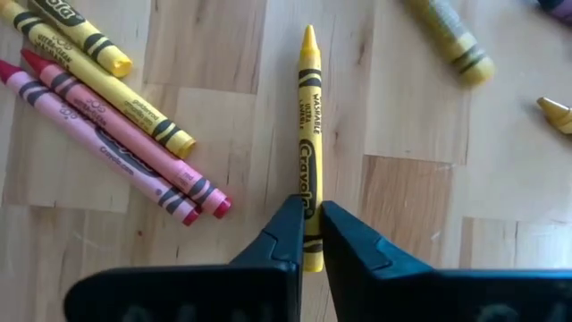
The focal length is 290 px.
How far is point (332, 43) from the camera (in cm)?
10.5
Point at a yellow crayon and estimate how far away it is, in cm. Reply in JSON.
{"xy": [307, 134], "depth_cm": 9.8}
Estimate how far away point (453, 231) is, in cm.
10.9
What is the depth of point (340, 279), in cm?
7.8
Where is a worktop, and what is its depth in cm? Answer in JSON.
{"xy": [420, 197], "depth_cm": 10.8}
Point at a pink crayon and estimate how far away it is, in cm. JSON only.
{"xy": [98, 142], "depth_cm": 9.7}
